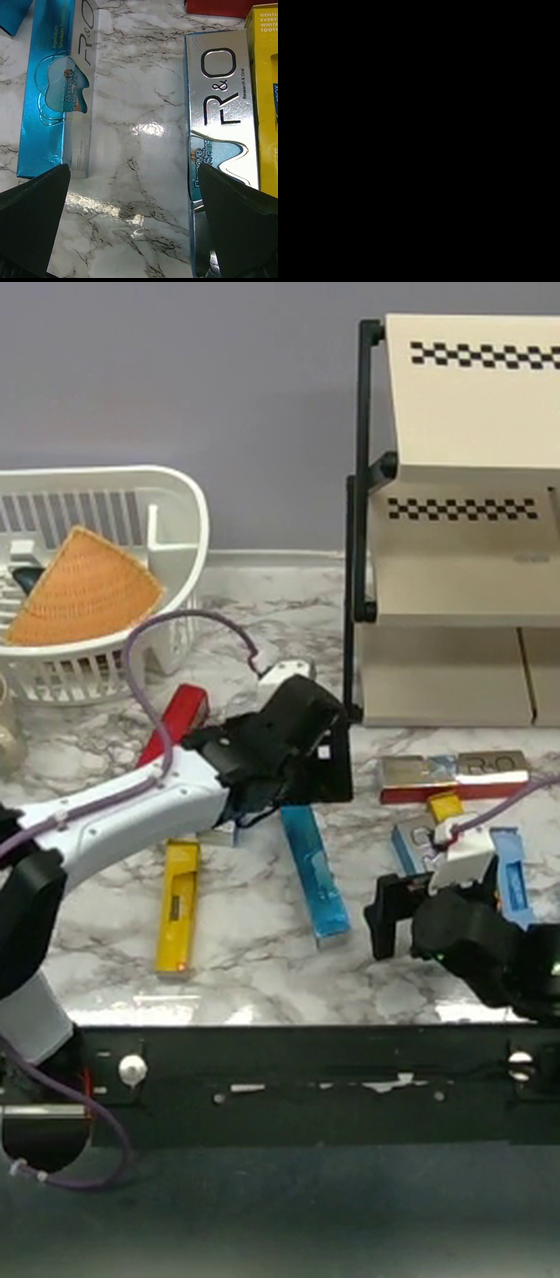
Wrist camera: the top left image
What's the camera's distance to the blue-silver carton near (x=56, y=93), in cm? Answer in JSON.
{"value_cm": 18.9}
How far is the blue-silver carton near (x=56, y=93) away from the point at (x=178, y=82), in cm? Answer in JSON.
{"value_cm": 11.2}
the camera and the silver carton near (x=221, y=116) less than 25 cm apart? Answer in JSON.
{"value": true}
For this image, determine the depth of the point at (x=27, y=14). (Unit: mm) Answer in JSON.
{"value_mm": 266}
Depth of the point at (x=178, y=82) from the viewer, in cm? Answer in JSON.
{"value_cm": 21.8}
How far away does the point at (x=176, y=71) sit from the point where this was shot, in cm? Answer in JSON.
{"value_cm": 22.0}
